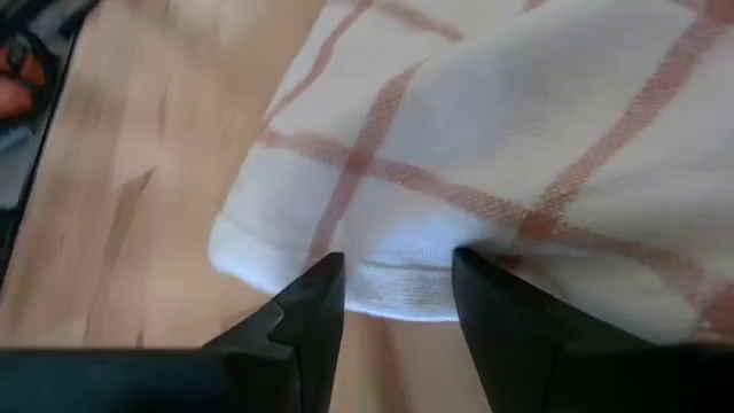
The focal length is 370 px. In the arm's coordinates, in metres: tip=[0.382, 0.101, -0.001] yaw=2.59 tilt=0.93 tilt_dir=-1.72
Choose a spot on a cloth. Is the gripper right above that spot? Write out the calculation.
Cloth: at (506, 126)
Where the gripper would land: (402, 271)
Gap right in the picture ≈ 0.036 m
Gap up in the picture ≈ 0.039 m
Picture right, in the arm's axes = (cos(yaw), sin(yaw)) = (cos(2.59), sin(2.59)) = (-0.852, 0.524)
Picture up, in the arm's axes = (-sin(yaw), cos(yaw)) = (-0.524, -0.852)
Move = gap right * picture right + gap up * picture up = 0.036 * (-0.852, 0.524) + 0.039 * (-0.524, -0.852) = (-0.051, -0.014) m
Target = tip + move = (0.382, 0.101) + (-0.051, -0.014) = (0.331, 0.087) m
Distance to move = sqrt((-0.051)^2 + (-0.014)^2) = 0.053 m
Lined up (within 0.02 m)? 0.053 >= 0.02, so no
